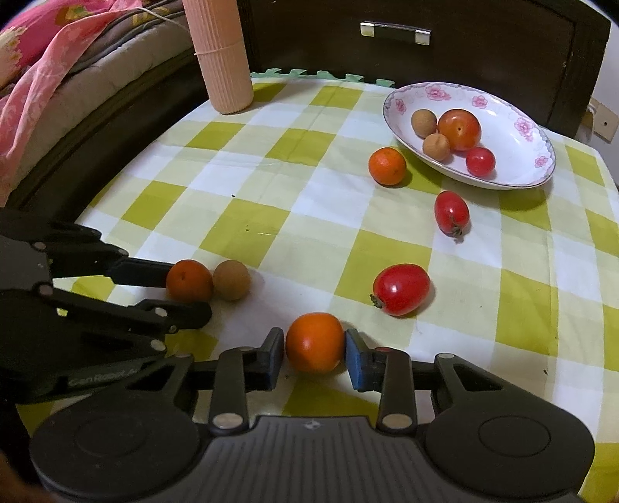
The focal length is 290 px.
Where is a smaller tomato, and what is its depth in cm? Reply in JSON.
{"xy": [480, 159], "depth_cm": 20.2}
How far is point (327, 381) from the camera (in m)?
0.158
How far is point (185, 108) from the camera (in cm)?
36.8
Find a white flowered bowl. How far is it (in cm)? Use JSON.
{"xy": [523, 151], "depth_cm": 22.3}
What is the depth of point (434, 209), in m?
0.215
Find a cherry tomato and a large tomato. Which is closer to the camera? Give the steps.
Cherry tomato: pixel (398, 290), depth ≈ 15.9 cm
Large tomato: pixel (459, 124), depth ≈ 20.9 cm
Comparison: 15.9 < 20.9
Closer to the camera: cherry tomato
